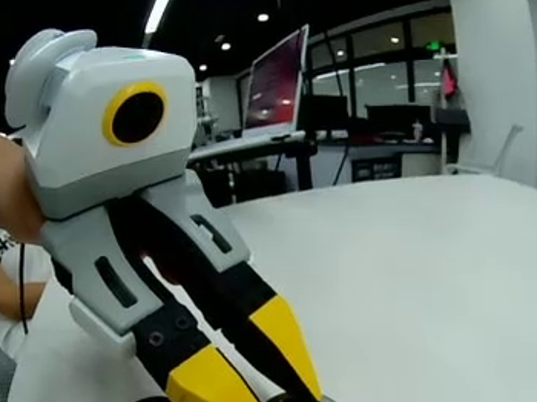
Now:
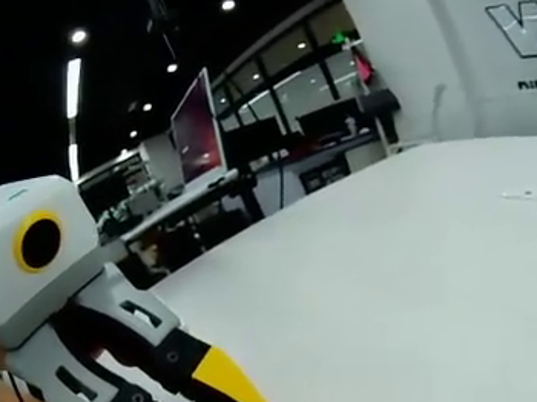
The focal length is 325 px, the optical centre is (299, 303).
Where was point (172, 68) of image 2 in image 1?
[263, 18]
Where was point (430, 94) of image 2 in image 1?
[505, 130]
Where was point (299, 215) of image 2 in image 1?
[357, 196]
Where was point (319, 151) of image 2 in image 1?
[379, 144]
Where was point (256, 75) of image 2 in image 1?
[342, 52]
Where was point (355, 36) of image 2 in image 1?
[451, 49]
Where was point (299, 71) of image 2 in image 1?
[384, 63]
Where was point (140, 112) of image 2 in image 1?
[217, 49]
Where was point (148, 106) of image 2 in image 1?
[226, 46]
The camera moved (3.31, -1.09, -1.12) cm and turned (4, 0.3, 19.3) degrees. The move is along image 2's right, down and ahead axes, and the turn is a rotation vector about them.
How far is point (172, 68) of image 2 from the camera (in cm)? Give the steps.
Match in image 1: (263, 18)
Lens distortion: too large to triangulate
Depth by eye ≈ 287.6 cm
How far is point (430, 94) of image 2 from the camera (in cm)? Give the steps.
Match in image 1: (505, 130)
Lens distortion: too large to triangulate
Depth by eye ≈ 174.8 cm
